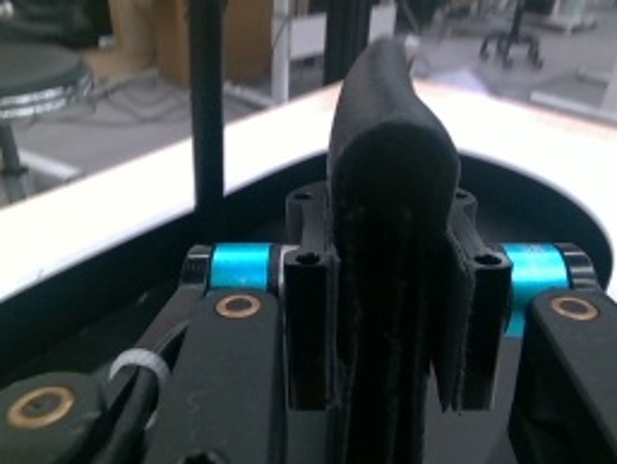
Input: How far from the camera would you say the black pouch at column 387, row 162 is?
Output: 3.3 in
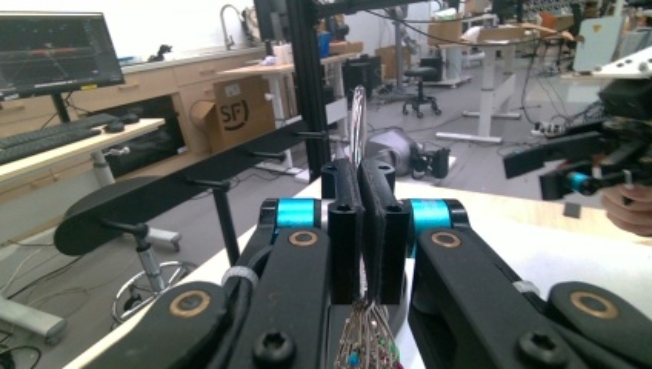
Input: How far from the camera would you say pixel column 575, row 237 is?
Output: 16.8 in
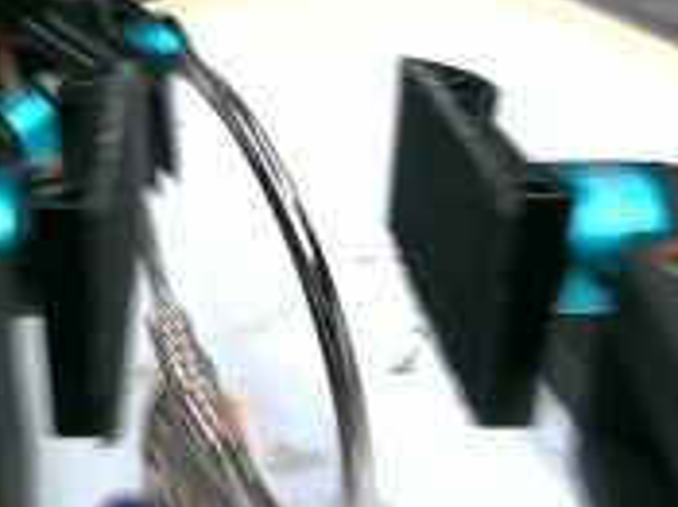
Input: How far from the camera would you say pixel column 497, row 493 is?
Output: 12.4 in
